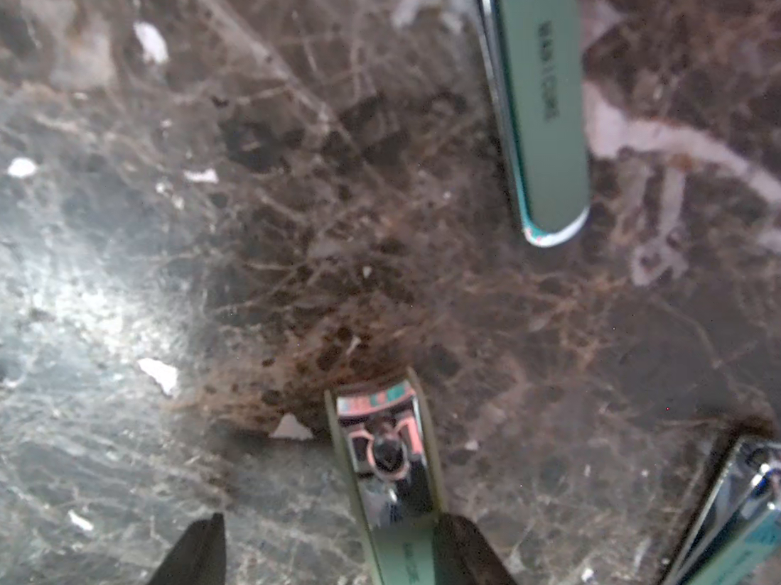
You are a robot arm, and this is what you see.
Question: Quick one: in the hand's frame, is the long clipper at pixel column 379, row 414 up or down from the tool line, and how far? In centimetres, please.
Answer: 2.5 up

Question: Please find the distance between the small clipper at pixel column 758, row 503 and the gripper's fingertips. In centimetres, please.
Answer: 8.9

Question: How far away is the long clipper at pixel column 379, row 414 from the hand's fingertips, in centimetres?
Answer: 2.8

